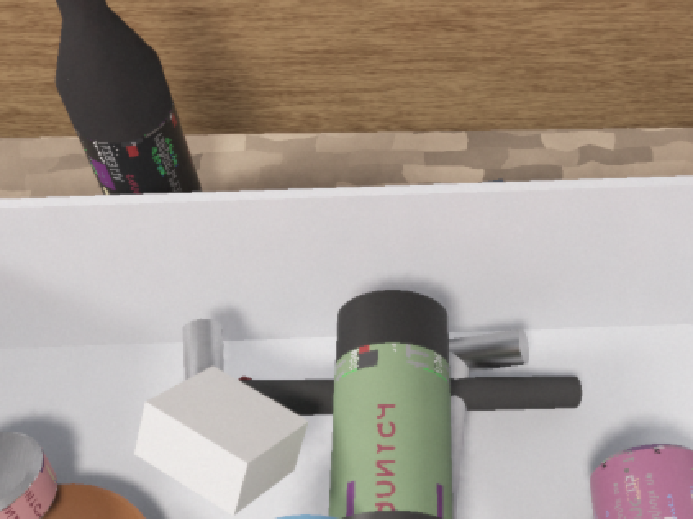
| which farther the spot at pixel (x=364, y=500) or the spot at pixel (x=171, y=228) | the spot at pixel (x=171, y=228) |
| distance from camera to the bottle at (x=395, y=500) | 22.6 inches |
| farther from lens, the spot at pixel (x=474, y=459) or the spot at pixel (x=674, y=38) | the spot at pixel (x=674, y=38) |
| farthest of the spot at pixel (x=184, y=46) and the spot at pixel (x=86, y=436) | the spot at pixel (x=184, y=46) |
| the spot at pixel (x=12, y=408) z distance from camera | 31.7 inches |
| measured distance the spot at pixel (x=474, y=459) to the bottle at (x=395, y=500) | 6.7 inches |
